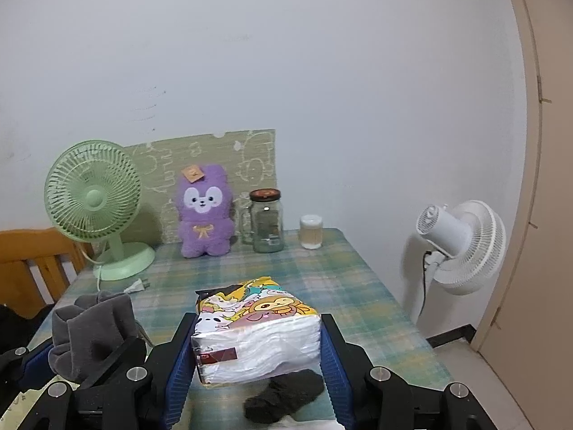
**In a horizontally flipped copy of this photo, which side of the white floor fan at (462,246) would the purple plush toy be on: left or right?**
Right.

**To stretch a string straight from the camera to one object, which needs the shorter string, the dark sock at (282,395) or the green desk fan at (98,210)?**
The dark sock.

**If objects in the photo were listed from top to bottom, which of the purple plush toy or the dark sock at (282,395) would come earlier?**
The purple plush toy.

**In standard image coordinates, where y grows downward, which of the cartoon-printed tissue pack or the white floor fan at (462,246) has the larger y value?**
The cartoon-printed tissue pack.

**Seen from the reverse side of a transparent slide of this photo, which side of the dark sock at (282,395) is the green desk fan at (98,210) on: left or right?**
Right.

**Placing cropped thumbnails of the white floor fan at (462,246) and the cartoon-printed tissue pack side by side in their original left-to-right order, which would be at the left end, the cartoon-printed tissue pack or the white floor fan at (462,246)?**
The cartoon-printed tissue pack.

